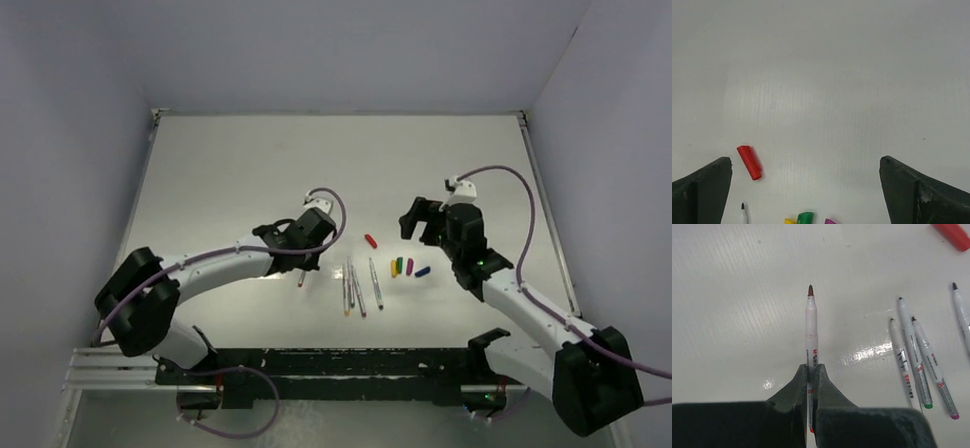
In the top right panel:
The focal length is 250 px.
[request] Straight-line distance, gripper fingertips to the short red plastic cap at <750, 162>? In mm, please. Write numbers in words.
[reply] one hundred thirty-nine millimetres
